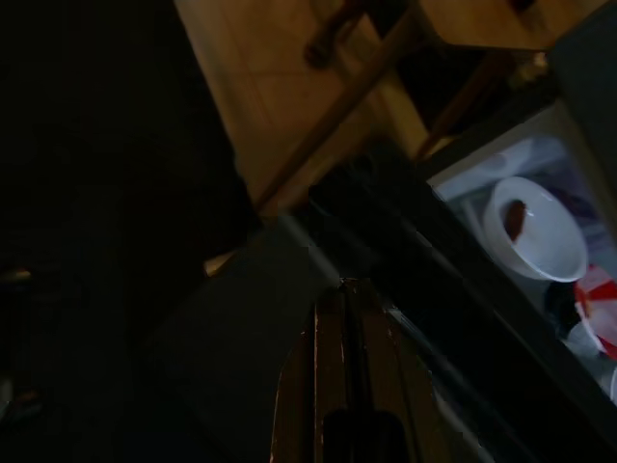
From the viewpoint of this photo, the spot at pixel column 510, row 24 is 73.7 centimetres away.
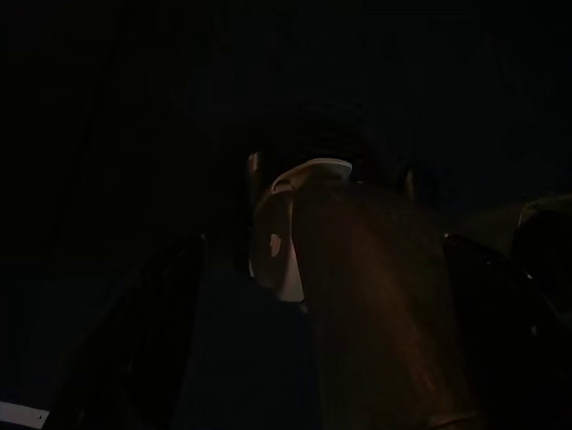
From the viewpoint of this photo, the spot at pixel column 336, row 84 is 58.2 centimetres away.
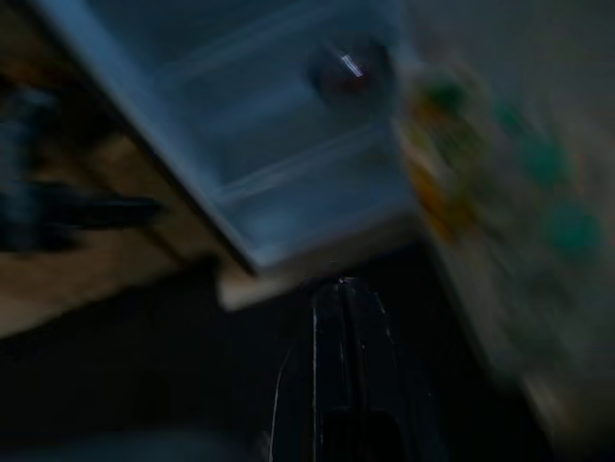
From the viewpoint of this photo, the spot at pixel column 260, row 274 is 93.1 centimetres away.
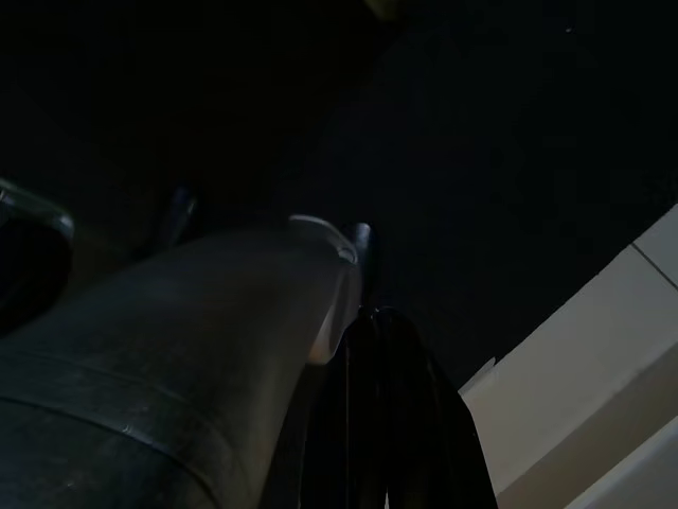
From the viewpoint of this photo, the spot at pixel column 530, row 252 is 61.1 centimetres away.
